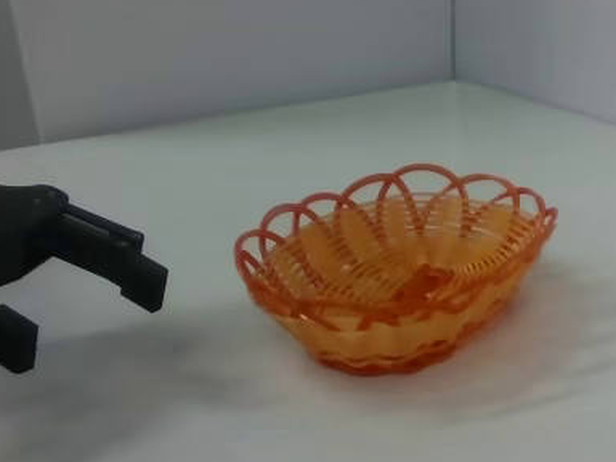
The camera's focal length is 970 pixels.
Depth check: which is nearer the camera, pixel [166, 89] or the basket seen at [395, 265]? basket seen at [395, 265]
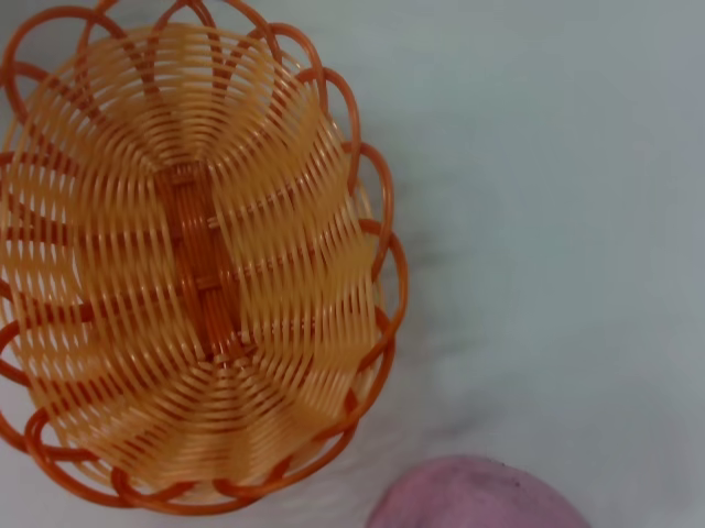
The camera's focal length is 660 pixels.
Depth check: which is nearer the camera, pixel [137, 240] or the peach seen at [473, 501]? peach seen at [473, 501]
